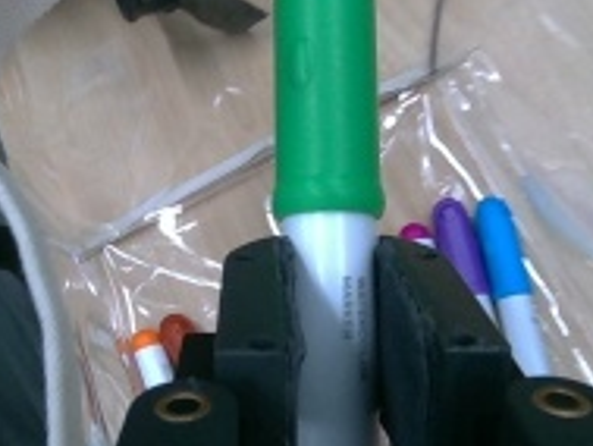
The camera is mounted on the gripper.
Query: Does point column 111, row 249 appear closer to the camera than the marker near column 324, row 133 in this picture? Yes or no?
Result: no
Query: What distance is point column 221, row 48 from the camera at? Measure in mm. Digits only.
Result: 365
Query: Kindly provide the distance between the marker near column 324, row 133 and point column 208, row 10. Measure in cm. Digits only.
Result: 24.7
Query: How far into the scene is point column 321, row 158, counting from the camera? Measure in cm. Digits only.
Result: 11.0
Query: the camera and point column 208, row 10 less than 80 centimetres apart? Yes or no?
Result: yes
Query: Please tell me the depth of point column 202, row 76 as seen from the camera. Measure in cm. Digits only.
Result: 36.1
